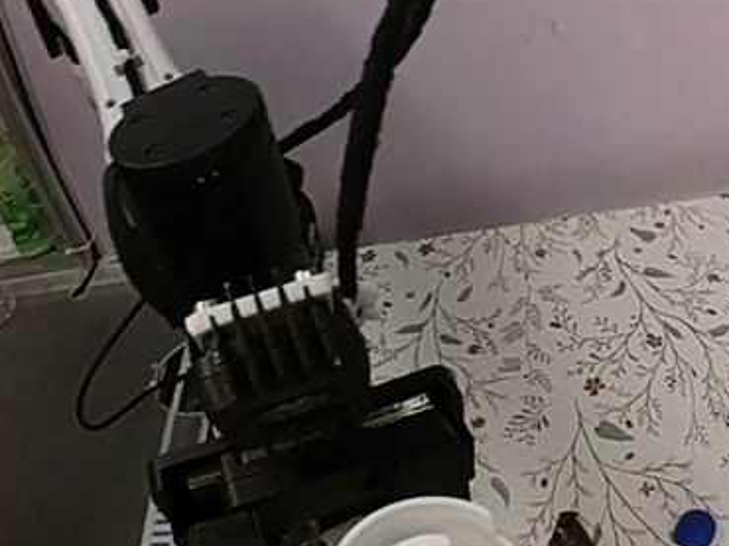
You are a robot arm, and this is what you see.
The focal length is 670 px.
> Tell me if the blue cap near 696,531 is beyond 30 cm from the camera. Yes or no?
Yes.
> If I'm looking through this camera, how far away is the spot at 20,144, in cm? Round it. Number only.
69
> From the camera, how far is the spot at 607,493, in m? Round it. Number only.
0.47
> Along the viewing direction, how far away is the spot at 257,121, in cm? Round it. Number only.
21
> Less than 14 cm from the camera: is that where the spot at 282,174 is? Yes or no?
No.
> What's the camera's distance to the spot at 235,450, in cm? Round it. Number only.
19
